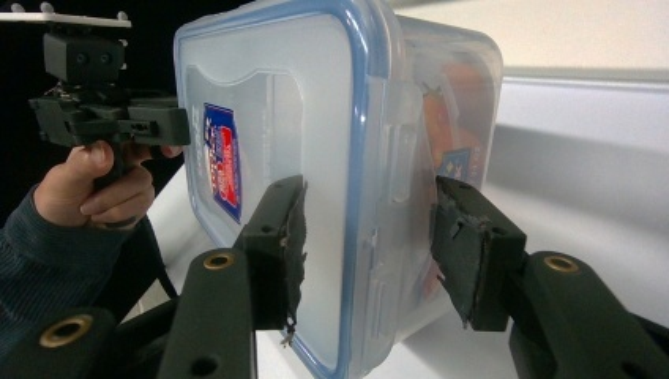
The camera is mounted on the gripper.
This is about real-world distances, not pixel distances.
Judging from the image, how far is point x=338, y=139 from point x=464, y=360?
Just about 13.9 cm.
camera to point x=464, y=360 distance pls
Somewhere near 16.6 cm.
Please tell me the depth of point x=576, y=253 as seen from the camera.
I'd estimate 16.2 cm.
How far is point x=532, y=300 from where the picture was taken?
I'd estimate 6.5 cm.
